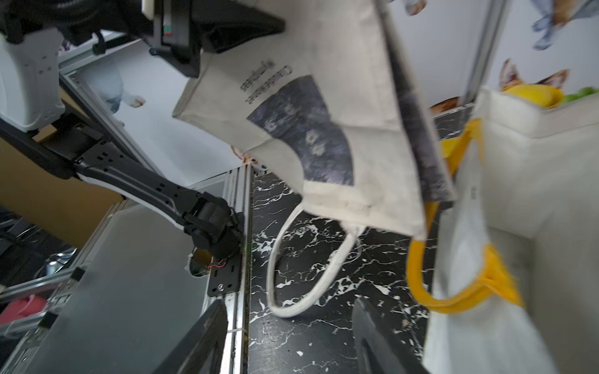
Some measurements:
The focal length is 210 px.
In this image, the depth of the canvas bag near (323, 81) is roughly 0.219 m.
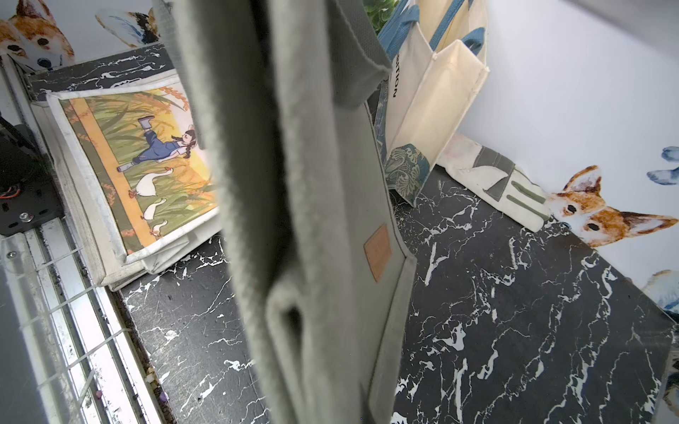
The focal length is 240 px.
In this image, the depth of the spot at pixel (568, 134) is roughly 0.444 m.
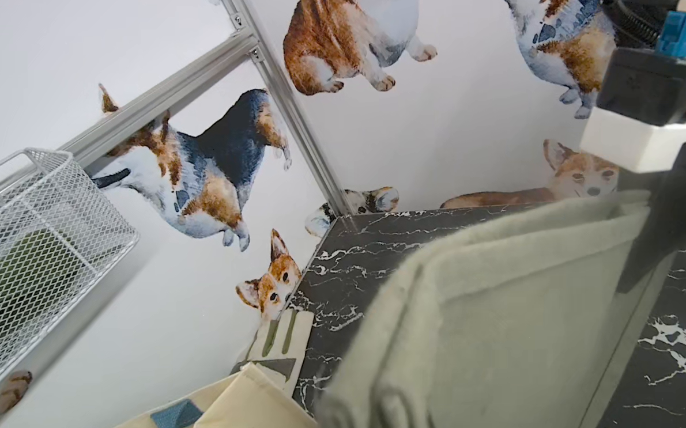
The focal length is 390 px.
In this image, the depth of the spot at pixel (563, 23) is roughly 0.539 m.
